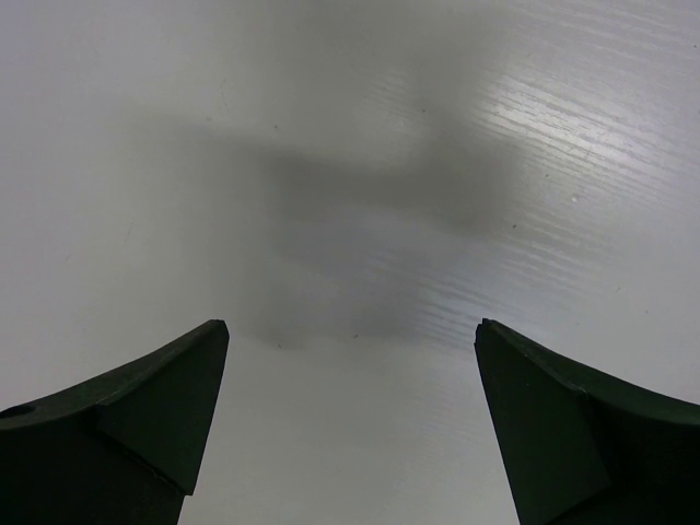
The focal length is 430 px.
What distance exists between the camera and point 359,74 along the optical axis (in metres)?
0.166

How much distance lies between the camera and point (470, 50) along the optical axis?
0.511 ft

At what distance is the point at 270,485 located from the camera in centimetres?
26.1

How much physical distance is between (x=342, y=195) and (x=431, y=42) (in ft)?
0.222

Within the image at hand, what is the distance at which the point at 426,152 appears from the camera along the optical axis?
0.172m

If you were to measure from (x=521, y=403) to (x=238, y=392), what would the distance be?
171 mm

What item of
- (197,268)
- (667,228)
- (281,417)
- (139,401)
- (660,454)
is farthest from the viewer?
(281,417)

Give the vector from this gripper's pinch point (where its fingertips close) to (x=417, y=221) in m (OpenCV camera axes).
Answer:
(0.028, -0.041, 0.035)

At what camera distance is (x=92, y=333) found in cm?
24.1

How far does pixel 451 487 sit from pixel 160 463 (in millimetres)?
185

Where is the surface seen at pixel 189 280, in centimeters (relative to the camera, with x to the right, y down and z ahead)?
(-8.5, 0.6, 21.6)

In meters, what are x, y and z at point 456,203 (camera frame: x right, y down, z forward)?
(0.041, -0.026, 0.178)

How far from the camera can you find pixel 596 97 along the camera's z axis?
154 millimetres

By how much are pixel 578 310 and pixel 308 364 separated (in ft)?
0.426

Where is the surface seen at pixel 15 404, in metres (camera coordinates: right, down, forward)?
(-0.222, 0.089, 0.277)

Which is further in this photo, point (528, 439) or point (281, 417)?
point (281, 417)

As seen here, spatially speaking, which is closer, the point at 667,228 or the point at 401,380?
the point at 667,228

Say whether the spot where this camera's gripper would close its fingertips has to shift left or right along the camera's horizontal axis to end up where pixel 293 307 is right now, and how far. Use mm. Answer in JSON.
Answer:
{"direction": "left", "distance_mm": 29}

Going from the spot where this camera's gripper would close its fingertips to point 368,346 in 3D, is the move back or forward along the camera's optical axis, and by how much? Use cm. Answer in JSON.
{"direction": "forward", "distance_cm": 6.2}

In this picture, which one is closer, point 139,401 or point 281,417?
point 139,401

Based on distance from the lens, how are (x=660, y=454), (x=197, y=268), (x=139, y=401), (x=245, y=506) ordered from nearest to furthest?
(x=660, y=454), (x=139, y=401), (x=197, y=268), (x=245, y=506)

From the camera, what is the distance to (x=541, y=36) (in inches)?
5.90

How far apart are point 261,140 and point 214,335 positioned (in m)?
0.089

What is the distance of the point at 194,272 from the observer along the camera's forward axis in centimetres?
21.4

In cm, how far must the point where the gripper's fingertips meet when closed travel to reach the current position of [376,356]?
6.8

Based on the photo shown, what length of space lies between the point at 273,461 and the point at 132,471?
183mm

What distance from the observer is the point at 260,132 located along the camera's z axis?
0.182 metres
